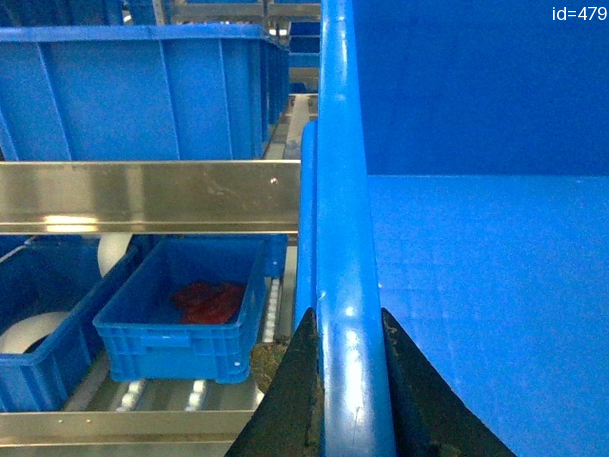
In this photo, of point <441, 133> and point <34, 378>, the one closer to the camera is point <441, 133>.
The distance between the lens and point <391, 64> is 9.5 inches.
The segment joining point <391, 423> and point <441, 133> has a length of 9.9 inches.
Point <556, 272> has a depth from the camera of 10.7 inches.
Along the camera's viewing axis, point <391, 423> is 2.9 inches out.
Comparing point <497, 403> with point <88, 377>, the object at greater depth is point <88, 377>.
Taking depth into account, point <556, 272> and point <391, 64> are 7.3 inches apart.
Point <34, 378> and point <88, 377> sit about 5.2 inches from each other.
